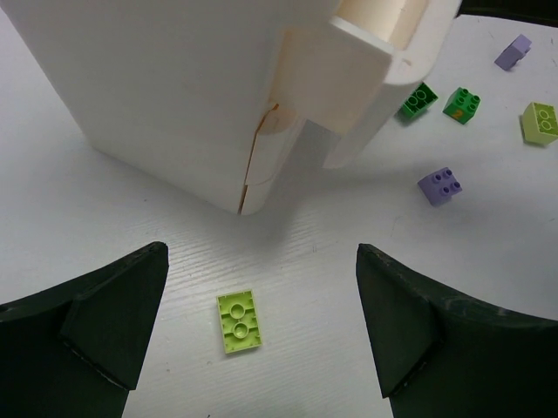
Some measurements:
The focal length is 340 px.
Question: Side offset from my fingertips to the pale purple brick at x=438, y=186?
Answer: Right: 18.6 cm

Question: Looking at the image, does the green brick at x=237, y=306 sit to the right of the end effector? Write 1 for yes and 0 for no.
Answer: 0

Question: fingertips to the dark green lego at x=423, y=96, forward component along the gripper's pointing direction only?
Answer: About 28.9 cm

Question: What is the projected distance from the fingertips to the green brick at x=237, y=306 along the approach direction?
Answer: About 4.3 cm

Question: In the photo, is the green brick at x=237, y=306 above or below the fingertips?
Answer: Below

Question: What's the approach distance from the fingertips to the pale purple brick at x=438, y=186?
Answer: About 17.7 cm

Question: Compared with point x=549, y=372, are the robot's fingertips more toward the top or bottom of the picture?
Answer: Top

